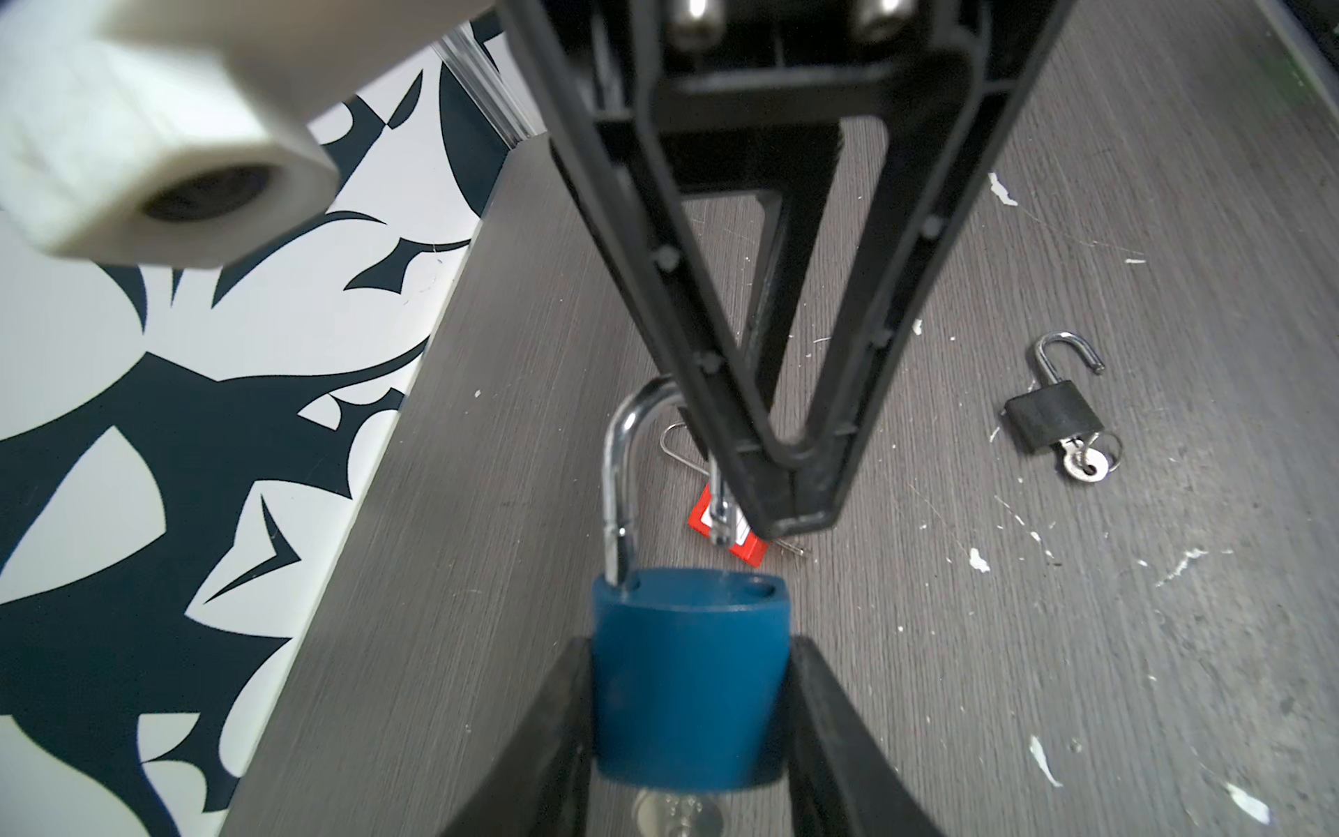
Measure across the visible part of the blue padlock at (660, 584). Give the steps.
Real size ≈ 3.7 cm
Opposite edges: (593, 584), (784, 584)
Size in pixels = 784 − 593 = 191 px
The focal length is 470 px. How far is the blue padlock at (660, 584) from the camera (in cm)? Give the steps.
Depth = focal length × real size ÷ size in pixels = 470 × 3.7 ÷ 191 = 9.1 cm
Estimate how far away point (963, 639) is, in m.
0.223
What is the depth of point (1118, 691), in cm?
19.5
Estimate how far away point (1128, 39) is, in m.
0.332
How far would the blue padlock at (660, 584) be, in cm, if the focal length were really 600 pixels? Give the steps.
Depth = focal length × real size ÷ size in pixels = 600 × 3.7 ÷ 191 = 11.6 cm
